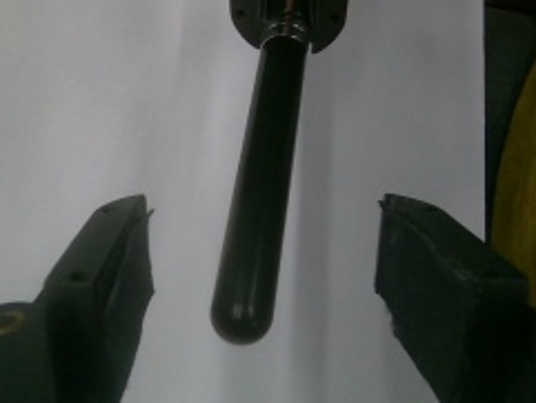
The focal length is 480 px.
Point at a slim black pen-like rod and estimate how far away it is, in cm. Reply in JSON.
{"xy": [245, 286], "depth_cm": 8.6}
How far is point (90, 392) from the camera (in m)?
0.071
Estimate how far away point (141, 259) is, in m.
0.092
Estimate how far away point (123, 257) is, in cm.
8.1
